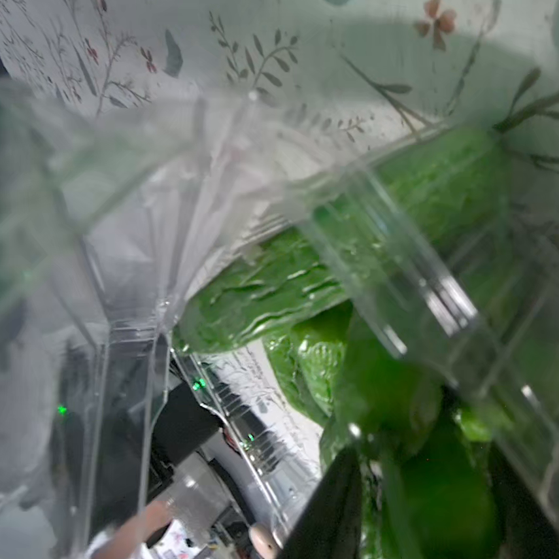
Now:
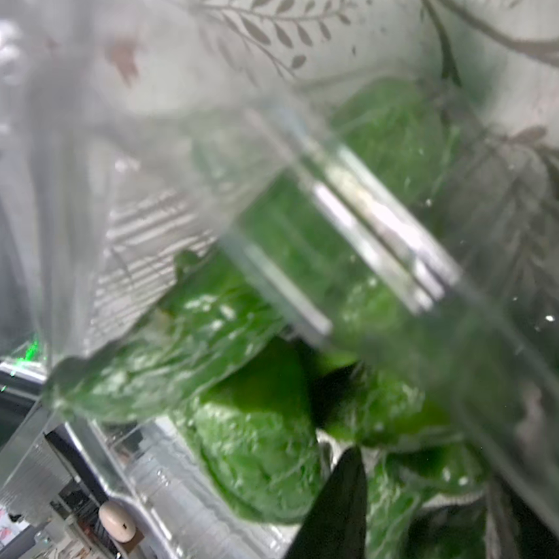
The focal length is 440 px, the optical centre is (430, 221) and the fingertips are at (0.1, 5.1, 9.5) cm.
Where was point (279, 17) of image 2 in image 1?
[324, 132]
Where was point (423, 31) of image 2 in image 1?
[404, 133]
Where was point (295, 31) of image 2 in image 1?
[333, 140]
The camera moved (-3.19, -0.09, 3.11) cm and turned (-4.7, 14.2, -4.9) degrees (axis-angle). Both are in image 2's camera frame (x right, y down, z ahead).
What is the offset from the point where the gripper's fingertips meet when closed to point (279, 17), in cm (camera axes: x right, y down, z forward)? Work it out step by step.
Match in image 1: (324, 132)
Lens distortion: small
Without the rotation = (324, 132) rotated by (4.7, -14.2, 4.9) degrees = (206, 68)
Shift in x = 206 - 279 = -73 px
Pixels from centre = 206 - 430 = -224 px
Depth = (focal length · move right - pixels from centre · move ahead) / shift = (440 · (-3.19) - (-224) · 3.11) / (-73) = (-1403.6 - (-696.64)) / (-73) = -706.96 / (-73) = 9.7 cm
Right of the camera ≈ -3.3 cm
Down from the camera ≈ -4.2 cm
Offset = (right, down, depth) - fingertips = (-3.3, -4.2, 9.7) - (0.1, 5.1, 9.5) = (-3.4, -9.3, 0.2) cm
Would closing now pinch that exact spot? no
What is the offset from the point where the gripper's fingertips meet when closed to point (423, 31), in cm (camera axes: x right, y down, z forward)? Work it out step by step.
Match in image 1: (404, 133)
Lens distortion: small
Without the rotation = (404, 133) rotated by (4.7, -14.2, 4.9) degrees = (299, 83)
Shift in x = 299 - 423 = -124 px
Pixels from centre = 299 - 430 = -131 px
Depth = (focal length · move right - pixels from centre · move ahead) / shift = (440 · (-3.19) - (-131) · 3.11) / (-124) = (-1403.6 - (-407.41)) / (-124) = -996.19 / (-124) = 8.0 cm
Right of the camera ≈ -0.1 cm
Down from the camera ≈ -3.2 cm
Offset = (right, down, depth) - fingertips = (-0.1, -3.2, 8.0) - (0.1, 5.1, 9.5) = (-0.2, -8.3, -1.5) cm
Would closing now pinch that exact spot? no
